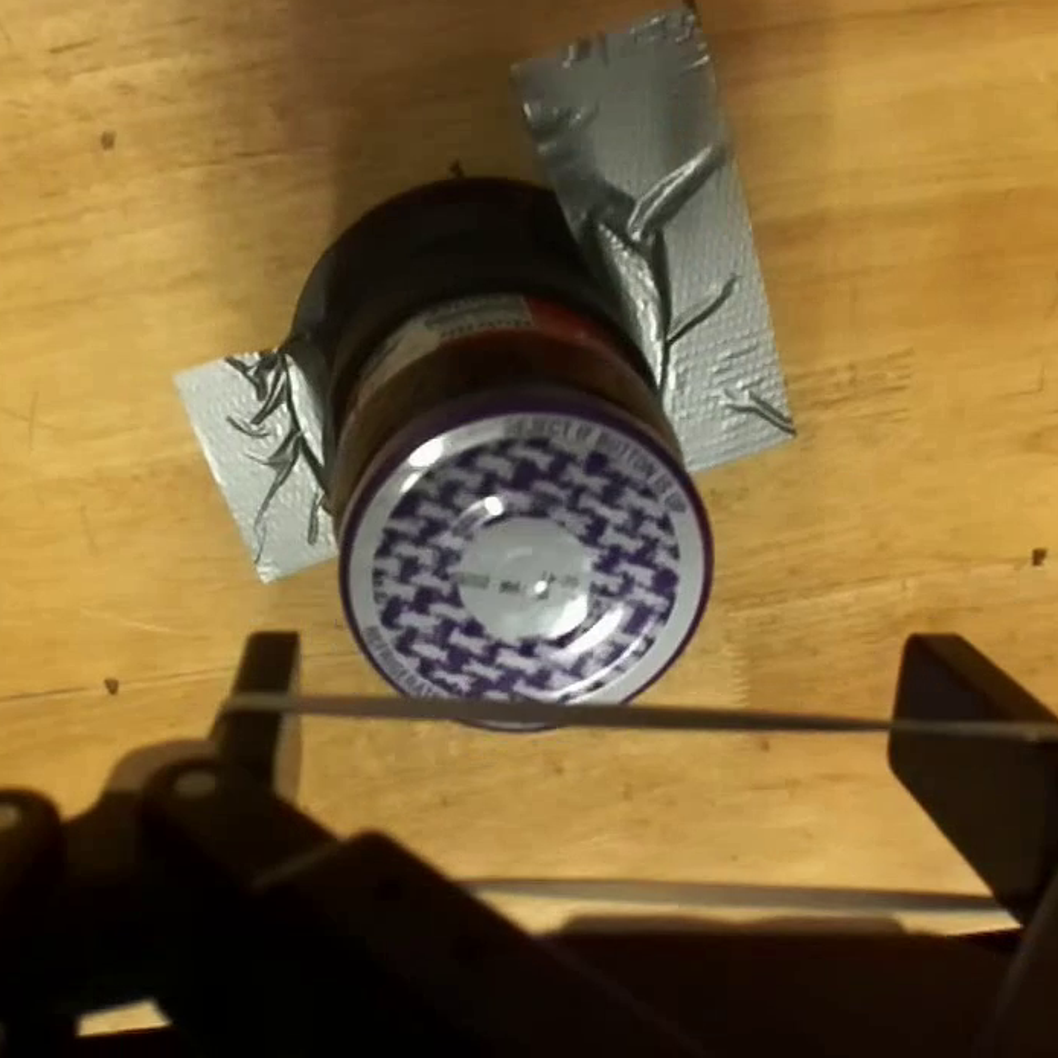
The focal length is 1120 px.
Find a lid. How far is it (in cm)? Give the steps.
Pixel: (525, 552)
Opposite edges: (342, 541), (709, 551)
Size in the image = √((709 - 342)² + (551 - 541)²) = 367 px
True size ≈ 6.2 cm
Distance from the camera = focal length · true size / size in the image = 1120 · 6.2 / 367 = 18.9 cm
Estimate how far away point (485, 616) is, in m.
0.194
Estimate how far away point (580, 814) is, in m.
0.382
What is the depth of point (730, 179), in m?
0.291
